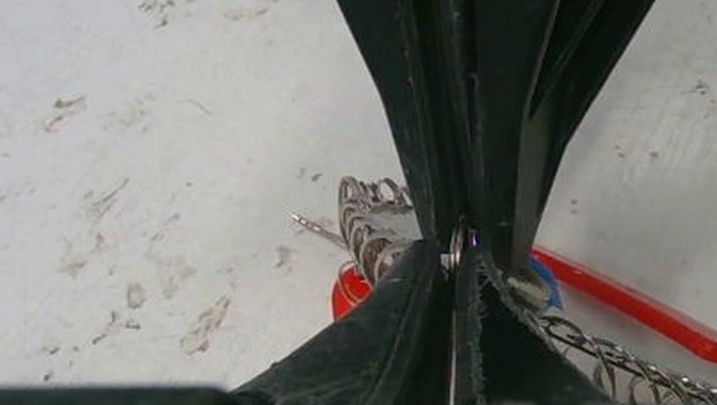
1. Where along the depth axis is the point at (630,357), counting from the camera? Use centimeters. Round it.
22
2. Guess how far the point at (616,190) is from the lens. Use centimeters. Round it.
25
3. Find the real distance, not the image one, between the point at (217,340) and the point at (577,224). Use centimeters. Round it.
13
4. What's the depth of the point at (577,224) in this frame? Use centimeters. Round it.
25
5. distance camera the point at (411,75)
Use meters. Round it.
0.13
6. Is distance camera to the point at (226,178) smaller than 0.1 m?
no
